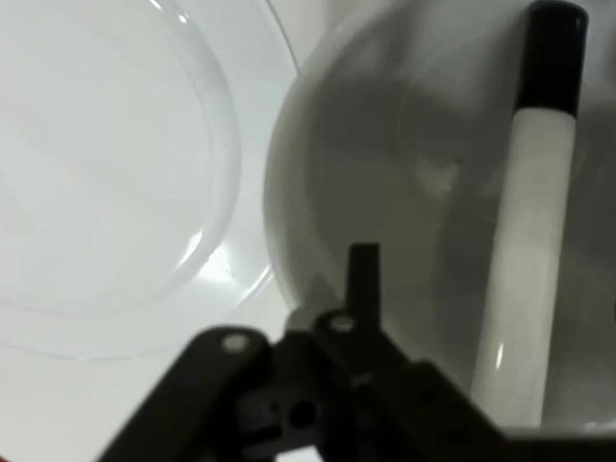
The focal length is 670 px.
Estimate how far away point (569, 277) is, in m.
0.217
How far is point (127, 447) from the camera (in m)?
0.091
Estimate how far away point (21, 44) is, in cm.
22.8
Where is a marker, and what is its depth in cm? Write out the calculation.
Location: (534, 187)
Opposite edges: (499, 210), (565, 217)
Apparent size = √((565 − 499)² + (217 − 210)²) = 66 px
Real size ≈ 1.7 cm
Depth = focal length × real size ÷ apparent size = 670 × 1.7 ÷ 66 = 17.3 cm
